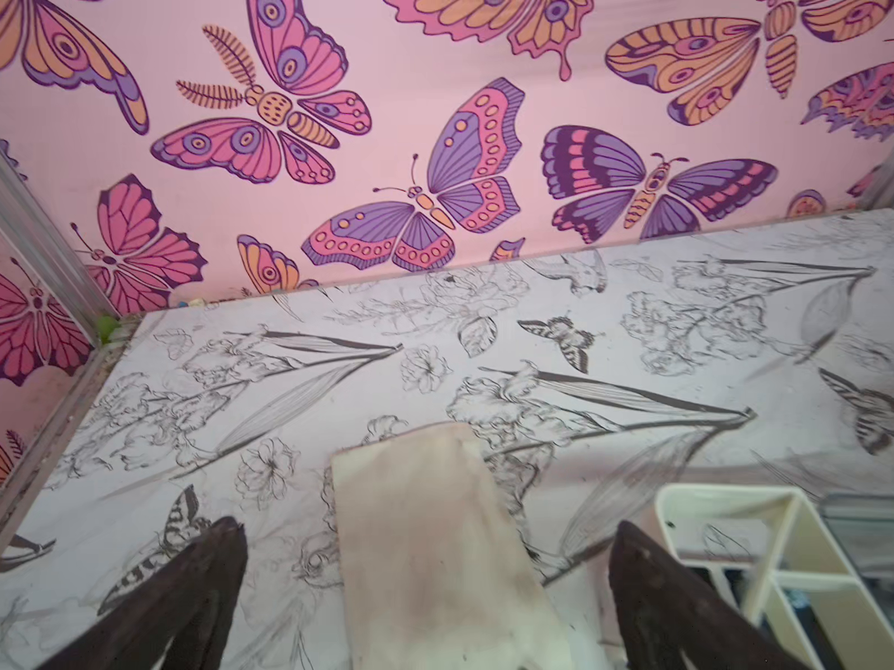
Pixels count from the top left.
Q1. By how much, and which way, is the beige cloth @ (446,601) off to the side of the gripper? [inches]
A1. 0.5 to the right

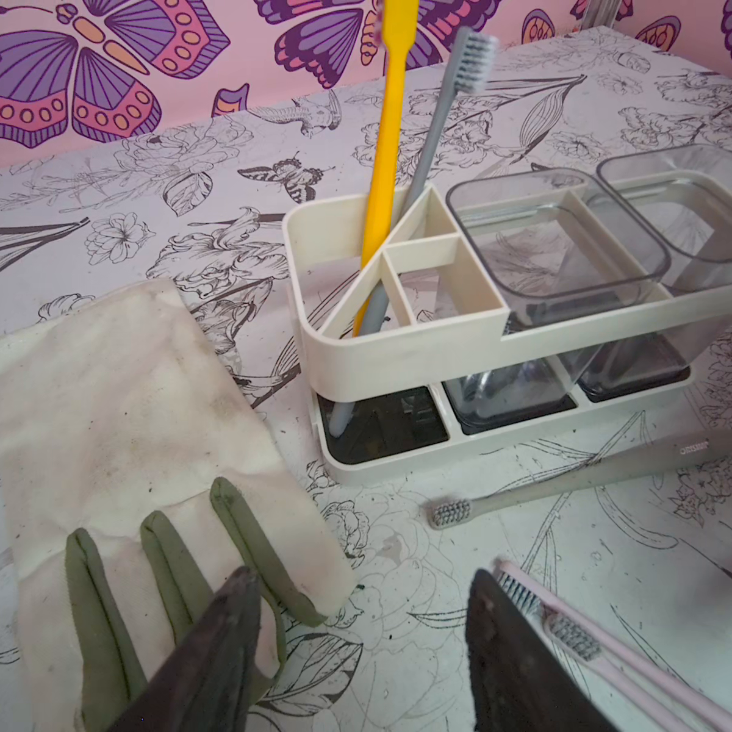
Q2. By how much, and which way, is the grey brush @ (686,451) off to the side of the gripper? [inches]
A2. 7.0 to the right

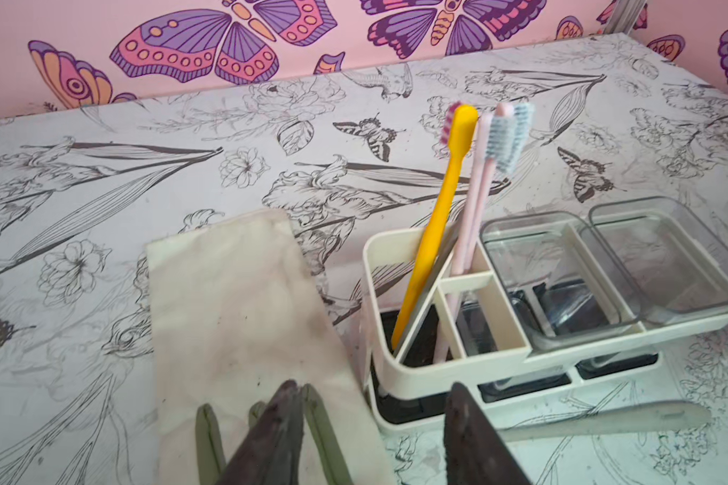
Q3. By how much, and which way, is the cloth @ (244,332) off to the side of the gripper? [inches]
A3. 3.9 to the left

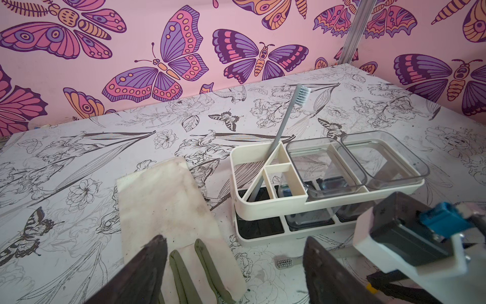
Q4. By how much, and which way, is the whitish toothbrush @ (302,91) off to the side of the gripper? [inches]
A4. 3.0 to the right

